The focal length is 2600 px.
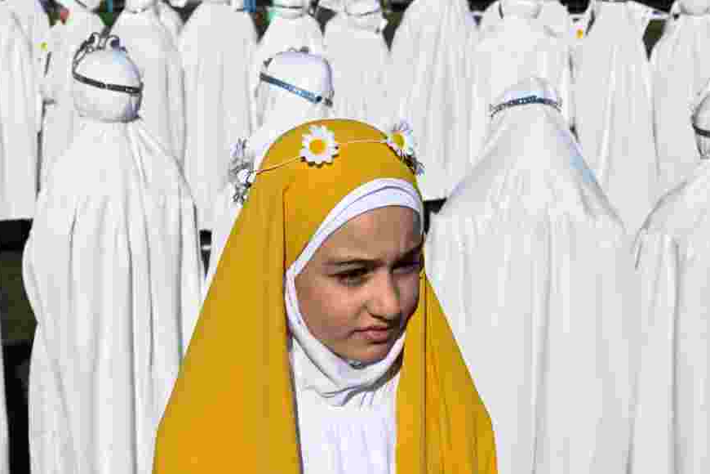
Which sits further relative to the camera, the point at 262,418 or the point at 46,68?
the point at 46,68

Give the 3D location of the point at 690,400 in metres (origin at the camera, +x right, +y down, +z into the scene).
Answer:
(1.14, 0.55, 8.81)

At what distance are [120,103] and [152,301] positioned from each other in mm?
703

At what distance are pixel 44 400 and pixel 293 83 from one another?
4.92 ft

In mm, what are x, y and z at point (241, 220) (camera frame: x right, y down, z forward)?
(-165, -24, 3803)

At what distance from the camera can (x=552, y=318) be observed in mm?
8947

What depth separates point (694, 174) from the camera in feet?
29.2

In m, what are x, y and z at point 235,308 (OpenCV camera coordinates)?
(-0.17, 0.10, 3.78)

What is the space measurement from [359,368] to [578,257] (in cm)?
499

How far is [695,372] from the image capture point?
882cm

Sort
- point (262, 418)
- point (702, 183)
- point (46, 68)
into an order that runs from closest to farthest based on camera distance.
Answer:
point (262, 418)
point (702, 183)
point (46, 68)

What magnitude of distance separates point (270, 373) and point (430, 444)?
385 mm

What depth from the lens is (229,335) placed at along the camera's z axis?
3793mm

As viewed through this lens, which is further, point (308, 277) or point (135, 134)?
point (135, 134)

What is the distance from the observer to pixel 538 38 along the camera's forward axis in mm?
19415

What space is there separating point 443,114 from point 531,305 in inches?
495

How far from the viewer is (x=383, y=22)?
24168 mm

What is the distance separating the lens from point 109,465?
29.6 ft

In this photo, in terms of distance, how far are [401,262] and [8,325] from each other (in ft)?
37.0

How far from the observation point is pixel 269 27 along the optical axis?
21484 millimetres

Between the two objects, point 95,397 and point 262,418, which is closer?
point 262,418

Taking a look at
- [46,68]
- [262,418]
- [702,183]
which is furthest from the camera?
[46,68]

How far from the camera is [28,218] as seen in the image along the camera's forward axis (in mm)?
21552
